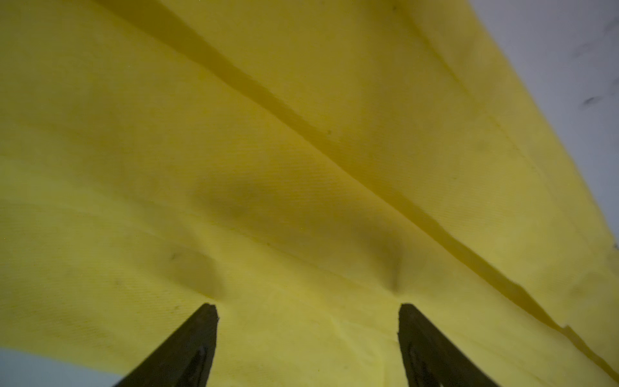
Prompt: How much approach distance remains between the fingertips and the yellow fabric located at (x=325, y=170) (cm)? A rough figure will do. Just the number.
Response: 3

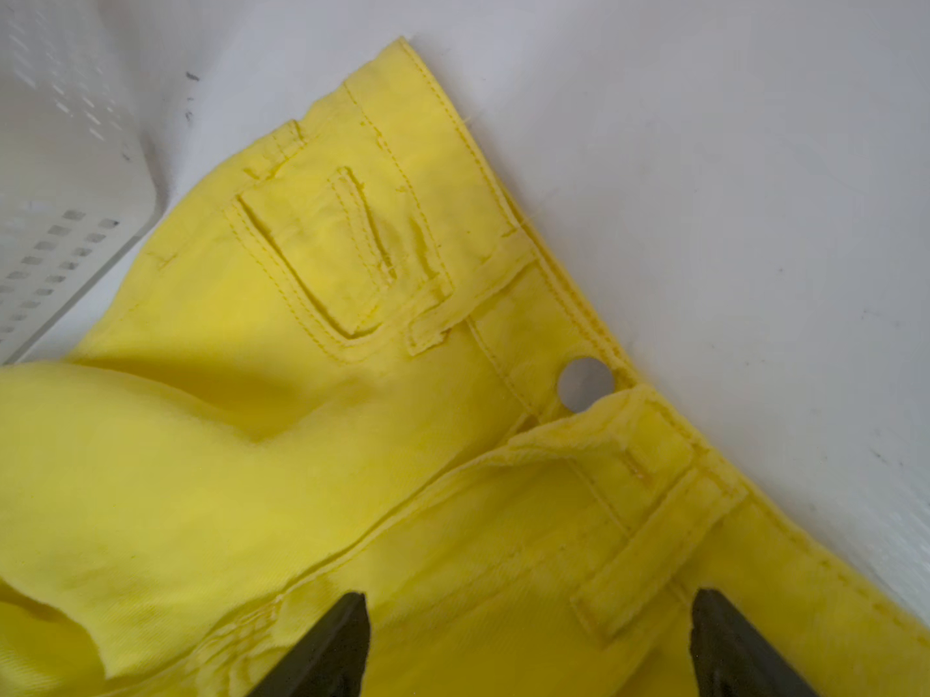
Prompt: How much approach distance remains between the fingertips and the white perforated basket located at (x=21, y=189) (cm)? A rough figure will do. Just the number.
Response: 12

